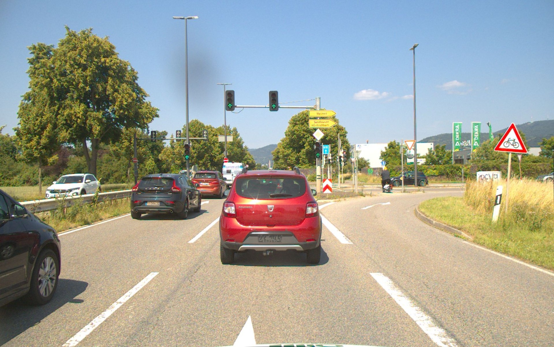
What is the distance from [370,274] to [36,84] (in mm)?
49490

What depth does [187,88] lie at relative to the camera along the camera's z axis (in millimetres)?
34019

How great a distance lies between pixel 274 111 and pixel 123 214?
18520 mm

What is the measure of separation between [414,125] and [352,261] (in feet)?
122

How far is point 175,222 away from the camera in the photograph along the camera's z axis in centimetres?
1431

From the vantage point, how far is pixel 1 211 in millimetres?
4376

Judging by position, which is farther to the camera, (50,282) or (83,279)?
(83,279)

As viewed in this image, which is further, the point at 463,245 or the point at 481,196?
the point at 481,196

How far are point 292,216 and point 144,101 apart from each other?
51355 millimetres

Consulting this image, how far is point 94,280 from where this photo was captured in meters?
6.64

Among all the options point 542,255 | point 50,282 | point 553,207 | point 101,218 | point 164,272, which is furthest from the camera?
point 101,218

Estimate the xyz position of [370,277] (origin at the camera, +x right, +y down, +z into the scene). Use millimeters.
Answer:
(1305, 1497, 6840)

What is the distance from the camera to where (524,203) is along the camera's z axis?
1408 centimetres

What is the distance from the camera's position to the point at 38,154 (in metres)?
41.3

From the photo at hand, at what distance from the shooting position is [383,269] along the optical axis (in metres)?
7.41

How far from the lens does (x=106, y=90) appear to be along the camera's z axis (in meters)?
50.6

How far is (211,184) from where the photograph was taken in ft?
85.5

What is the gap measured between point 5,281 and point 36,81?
49.9 m

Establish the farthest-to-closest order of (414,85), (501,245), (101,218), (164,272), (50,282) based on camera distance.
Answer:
(414,85) > (101,218) > (501,245) > (164,272) > (50,282)

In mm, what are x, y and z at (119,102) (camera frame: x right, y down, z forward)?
(-17420, -6985, 50043)

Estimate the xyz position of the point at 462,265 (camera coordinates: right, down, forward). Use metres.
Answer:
(3.01, 1.50, 7.75)

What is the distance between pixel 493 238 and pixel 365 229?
11.1 feet

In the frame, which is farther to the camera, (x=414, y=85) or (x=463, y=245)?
(x=414, y=85)
